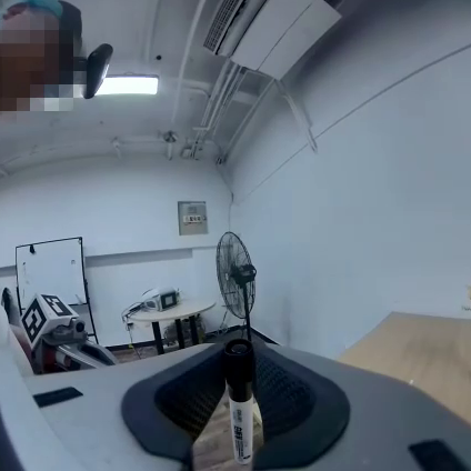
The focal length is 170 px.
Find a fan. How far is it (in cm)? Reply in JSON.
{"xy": [234, 270], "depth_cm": 149.7}
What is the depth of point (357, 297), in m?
1.02
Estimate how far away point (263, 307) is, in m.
2.15
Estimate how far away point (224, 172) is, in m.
2.81
